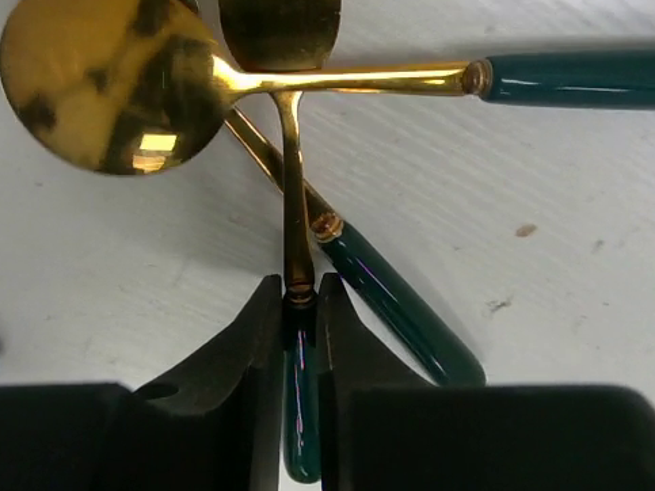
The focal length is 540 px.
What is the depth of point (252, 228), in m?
0.15
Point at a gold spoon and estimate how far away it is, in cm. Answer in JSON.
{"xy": [118, 77], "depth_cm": 10.7}
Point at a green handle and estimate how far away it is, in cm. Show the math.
Position in the image: (644, 77)
Endpoints: (618, 50), (618, 107)
Span in the image = 107 − 50 = 57 px
True span ≈ 1.3 cm
Distance = focal length × true span ÷ span in the image = 540 × 1.3 ÷ 57 = 12.3 cm
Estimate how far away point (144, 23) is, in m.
0.10
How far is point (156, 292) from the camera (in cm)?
15.7
